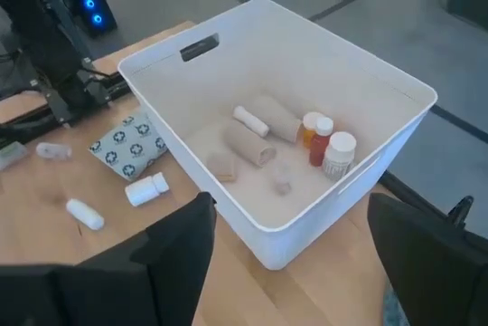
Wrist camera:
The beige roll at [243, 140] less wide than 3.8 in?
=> yes
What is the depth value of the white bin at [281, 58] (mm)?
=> The white bin at [281, 58] is at a depth of 600 mm.
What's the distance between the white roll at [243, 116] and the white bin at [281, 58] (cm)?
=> The actual distance between the white roll at [243, 116] and the white bin at [281, 58] is close to 14.1 cm.
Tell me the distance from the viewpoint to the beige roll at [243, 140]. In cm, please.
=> The beige roll at [243, 140] is at a depth of 57.5 cm.
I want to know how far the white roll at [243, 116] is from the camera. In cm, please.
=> From where the picture was taken, the white roll at [243, 116] is about 60.3 cm away.
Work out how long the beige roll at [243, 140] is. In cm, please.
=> Physically, the beige roll at [243, 140] is about 10.9 cm in length.
